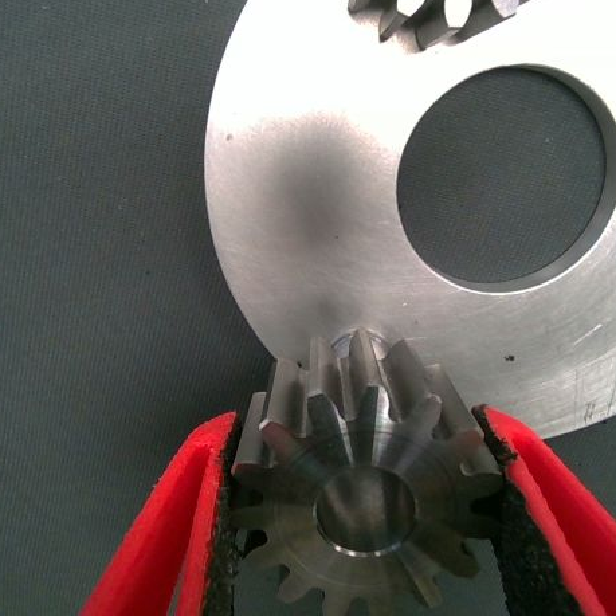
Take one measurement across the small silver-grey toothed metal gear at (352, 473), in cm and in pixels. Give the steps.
True size ≈ 4.0 cm
Opposite edges: (234, 473), (501, 473)
Apparent size = 501 - 234 = 267 px
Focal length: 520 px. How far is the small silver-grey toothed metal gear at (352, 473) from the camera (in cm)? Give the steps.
Depth = focal length · true size / apparent size = 520 · 4.0 / 267 = 7.8 cm
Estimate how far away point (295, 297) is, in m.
0.12
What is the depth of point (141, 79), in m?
0.11
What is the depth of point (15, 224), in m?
0.12
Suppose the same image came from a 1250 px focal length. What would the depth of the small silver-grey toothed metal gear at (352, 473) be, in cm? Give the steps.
Depth = focal length · true size / apparent size = 1250 · 4.0 / 267 = 18.7 cm
